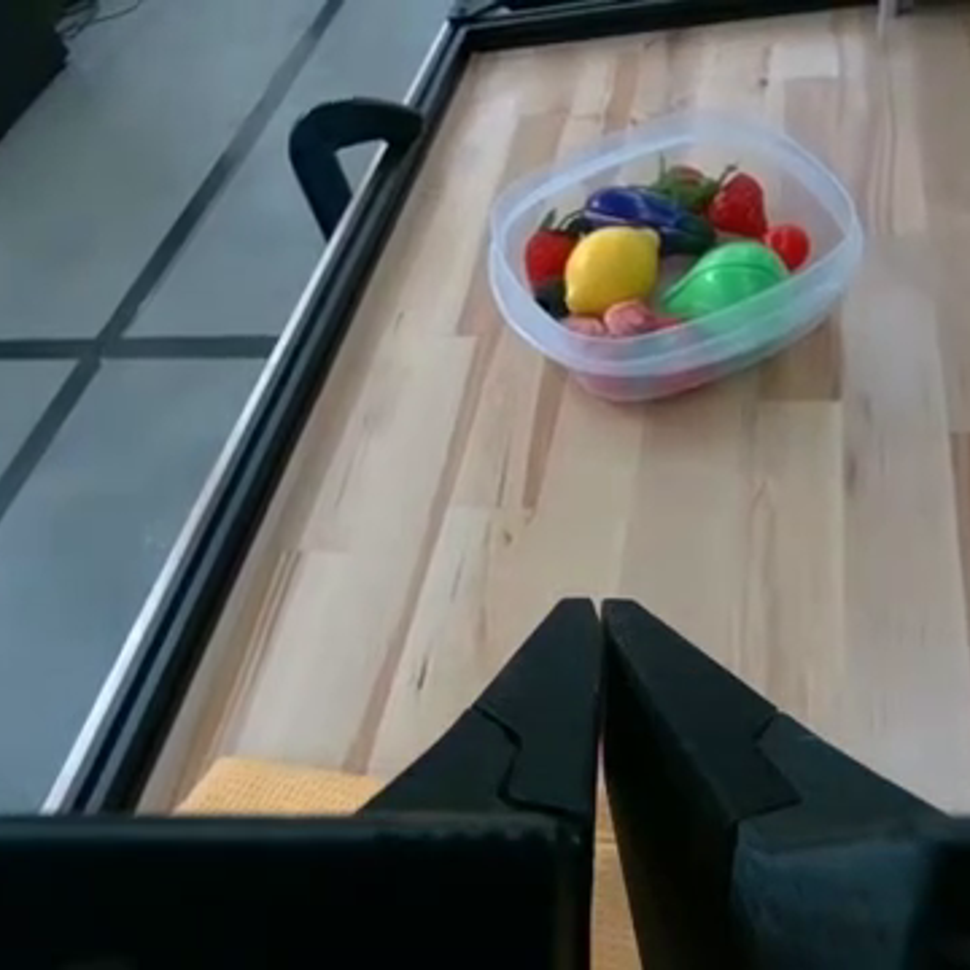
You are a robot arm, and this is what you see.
- The purple eggplant at pixel <618, 206>: which way does the tan-orange cloth at pixel <246, 785> have to move to get there, right or left? Format: JSON
- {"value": "right"}
- With respect to the image's vertical axis, is the purple eggplant at pixel <618, 206> displaced down or up from the tan-orange cloth at pixel <246, 785>? Format: JSON
- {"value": "up"}
